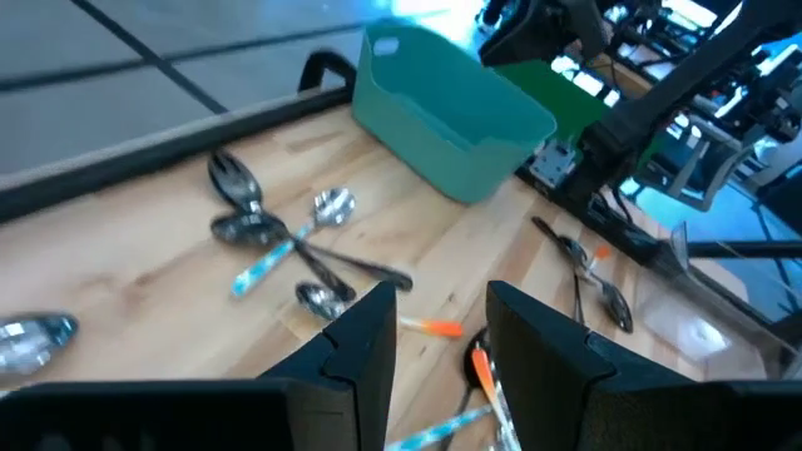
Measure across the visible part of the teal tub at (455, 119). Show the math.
Actual size ≈ 25.5 cm
Edge pixels: (361, 51), (516, 167)
Size in pixels = sqrt((516 - 361)^2 + (167 - 51)^2) = 194 px
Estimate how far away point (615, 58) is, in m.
1.706
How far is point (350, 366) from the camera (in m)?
0.062
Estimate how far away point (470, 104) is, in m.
0.649
